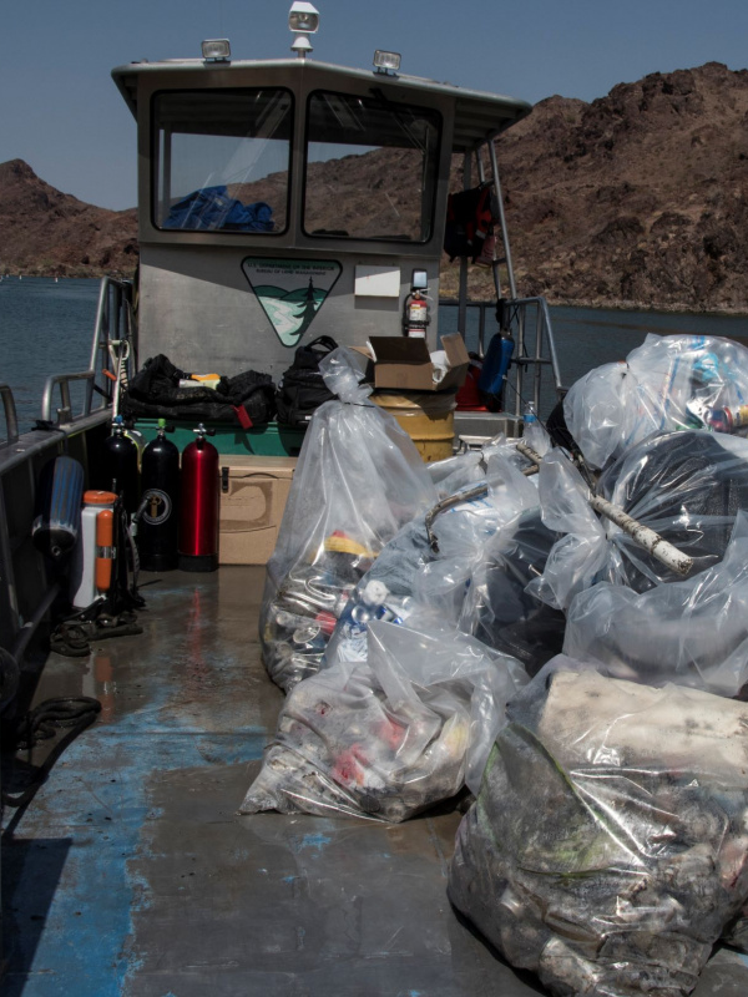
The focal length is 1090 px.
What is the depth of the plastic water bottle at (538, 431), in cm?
407.6
